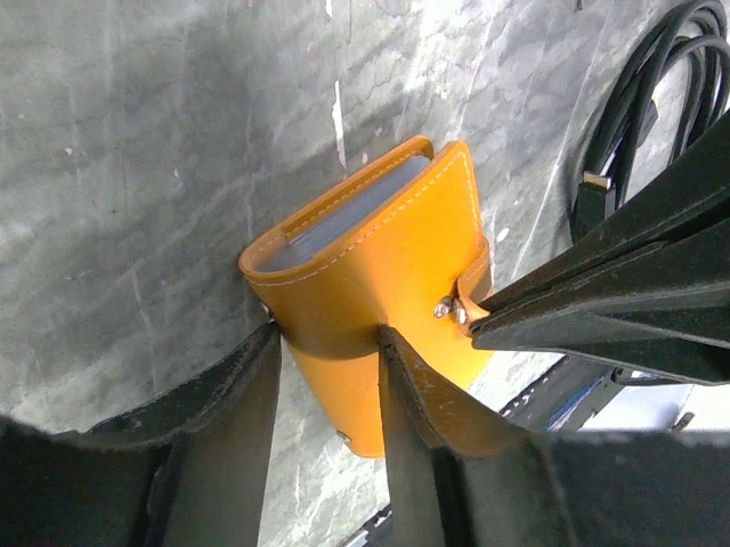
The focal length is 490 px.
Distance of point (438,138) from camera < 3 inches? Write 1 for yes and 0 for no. 0
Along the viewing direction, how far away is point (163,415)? Close to 3.1 inches.
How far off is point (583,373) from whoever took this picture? The camera is 15.2 inches from point (583,373).
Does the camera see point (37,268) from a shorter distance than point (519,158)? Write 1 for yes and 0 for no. 1
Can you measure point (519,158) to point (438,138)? It comes to 2.2 inches.
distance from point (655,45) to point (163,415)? I'd say 10.3 inches.
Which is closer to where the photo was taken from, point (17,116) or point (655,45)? Point (17,116) is closer to the camera.
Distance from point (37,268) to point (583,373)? I'd say 14.9 inches.
